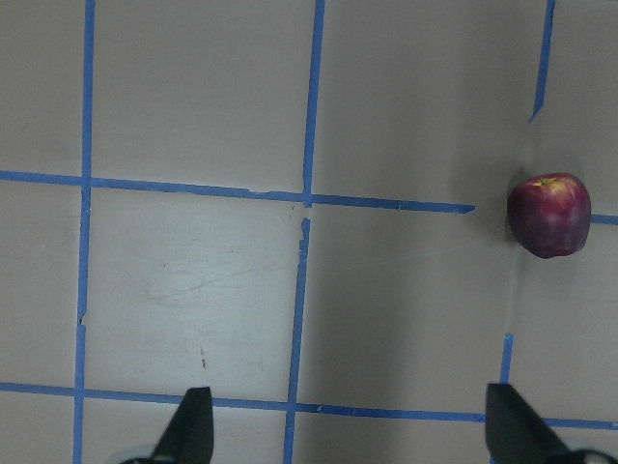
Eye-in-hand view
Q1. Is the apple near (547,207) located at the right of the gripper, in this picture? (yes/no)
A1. yes

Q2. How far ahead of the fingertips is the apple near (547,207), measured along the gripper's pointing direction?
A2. about 28.1 centimetres

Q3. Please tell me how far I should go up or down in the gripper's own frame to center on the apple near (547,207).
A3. up: 5.2 centimetres

